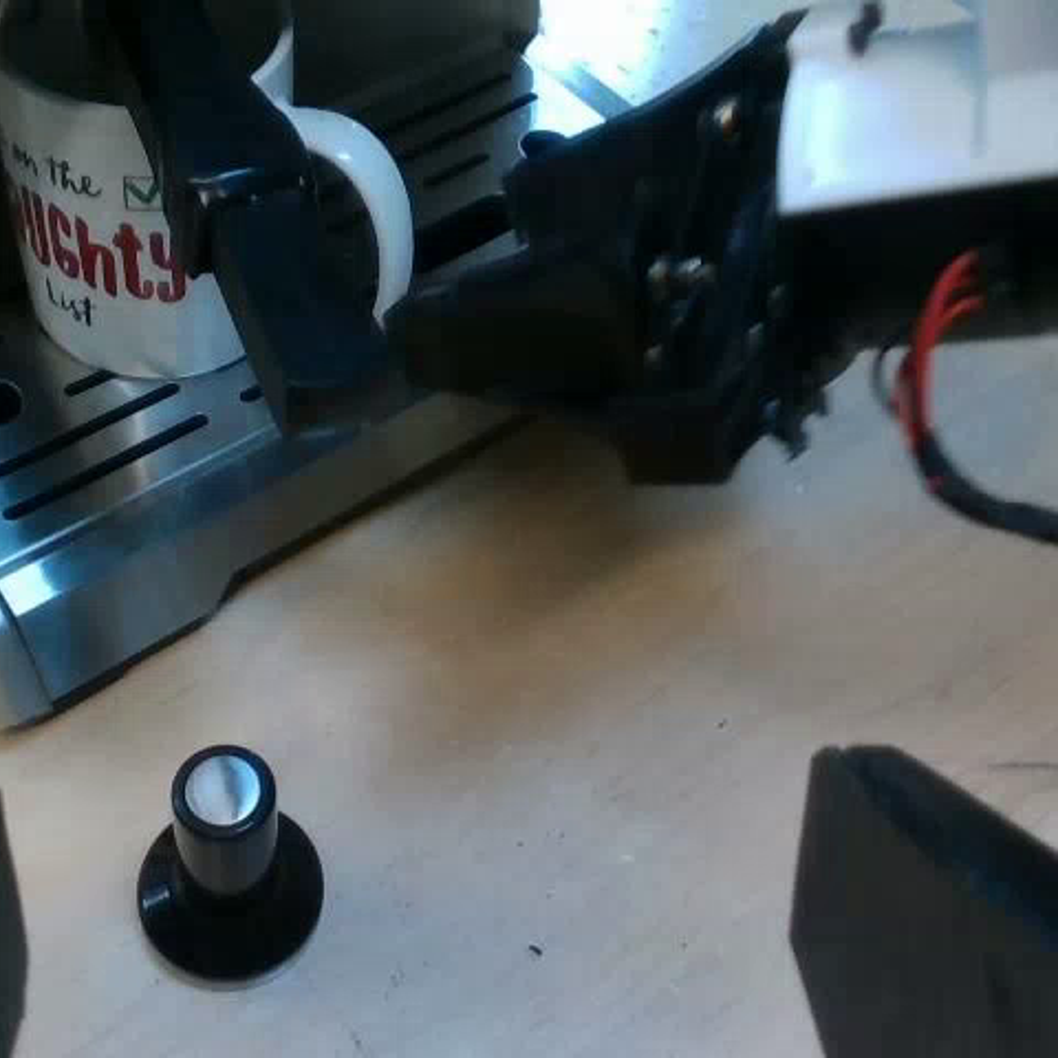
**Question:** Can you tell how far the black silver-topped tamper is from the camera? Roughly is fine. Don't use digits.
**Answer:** Thirty-two centimetres.

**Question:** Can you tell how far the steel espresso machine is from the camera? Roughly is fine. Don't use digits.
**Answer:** Thirty-seven centimetres.

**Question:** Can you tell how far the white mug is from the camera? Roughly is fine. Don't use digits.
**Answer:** Thirty-seven centimetres.

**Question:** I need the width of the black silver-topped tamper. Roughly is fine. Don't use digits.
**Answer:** Five centimetres.

